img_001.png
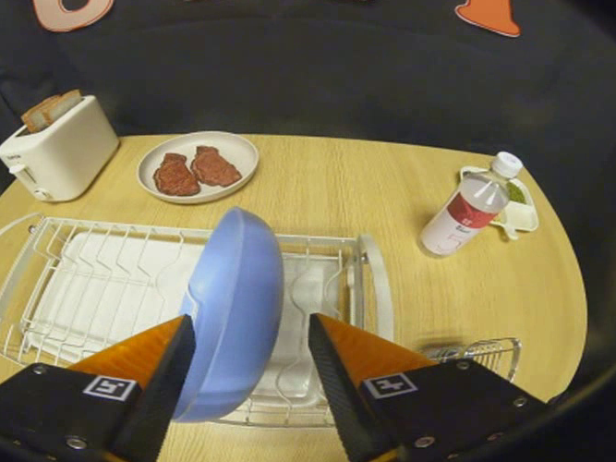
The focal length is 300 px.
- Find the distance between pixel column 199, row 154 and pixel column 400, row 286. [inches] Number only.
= 14.2
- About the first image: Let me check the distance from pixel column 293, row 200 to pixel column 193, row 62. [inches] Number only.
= 12.5
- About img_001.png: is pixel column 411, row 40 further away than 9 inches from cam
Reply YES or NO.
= YES.
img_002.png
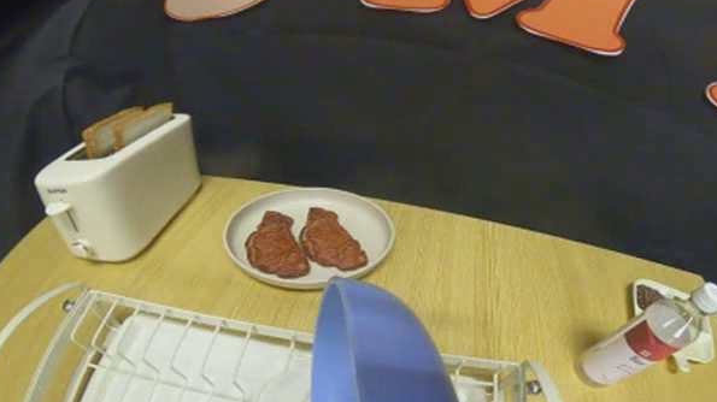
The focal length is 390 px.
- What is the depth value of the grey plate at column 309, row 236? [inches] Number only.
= 17.1
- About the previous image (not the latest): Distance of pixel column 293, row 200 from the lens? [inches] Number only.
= 16.5
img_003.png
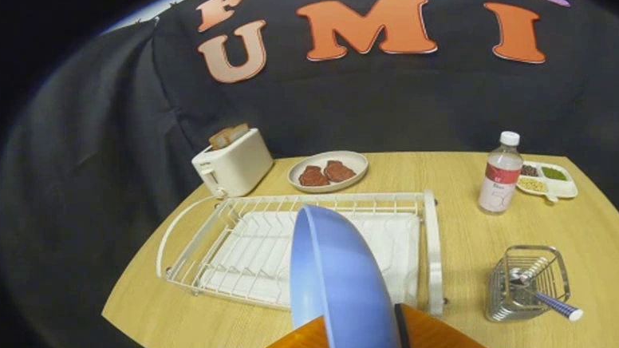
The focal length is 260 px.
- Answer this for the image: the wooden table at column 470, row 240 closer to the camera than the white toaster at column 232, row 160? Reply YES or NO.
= YES.
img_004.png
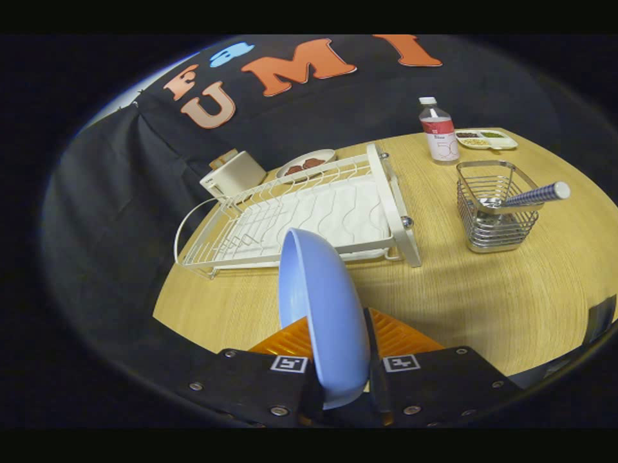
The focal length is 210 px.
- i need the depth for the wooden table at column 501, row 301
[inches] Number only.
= 5.4
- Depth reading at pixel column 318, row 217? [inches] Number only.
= 14.6
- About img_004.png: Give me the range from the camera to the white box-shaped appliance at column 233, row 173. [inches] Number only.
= 22.6
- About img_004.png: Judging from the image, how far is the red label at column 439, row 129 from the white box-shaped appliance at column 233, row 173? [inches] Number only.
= 21.2
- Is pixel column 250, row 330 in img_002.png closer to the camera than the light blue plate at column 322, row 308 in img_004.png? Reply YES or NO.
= NO.
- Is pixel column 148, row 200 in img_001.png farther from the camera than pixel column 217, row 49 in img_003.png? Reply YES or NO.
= NO.
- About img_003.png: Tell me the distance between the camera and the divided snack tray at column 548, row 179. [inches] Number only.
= 15.5
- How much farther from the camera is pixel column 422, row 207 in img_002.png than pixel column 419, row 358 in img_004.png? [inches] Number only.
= 19.7
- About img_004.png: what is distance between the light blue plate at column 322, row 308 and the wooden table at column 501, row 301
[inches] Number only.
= 7.9
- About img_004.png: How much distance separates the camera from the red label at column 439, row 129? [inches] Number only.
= 11.1
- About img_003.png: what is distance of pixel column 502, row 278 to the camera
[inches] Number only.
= 8.5
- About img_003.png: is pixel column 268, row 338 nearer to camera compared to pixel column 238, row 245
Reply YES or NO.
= YES.
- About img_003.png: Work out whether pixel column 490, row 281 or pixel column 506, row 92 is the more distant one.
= pixel column 506, row 92
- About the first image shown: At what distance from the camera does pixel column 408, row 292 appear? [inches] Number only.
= 13.8
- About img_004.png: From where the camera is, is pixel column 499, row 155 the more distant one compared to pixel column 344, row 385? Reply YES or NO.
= YES.
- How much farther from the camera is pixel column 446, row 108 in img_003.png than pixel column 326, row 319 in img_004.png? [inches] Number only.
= 19.2
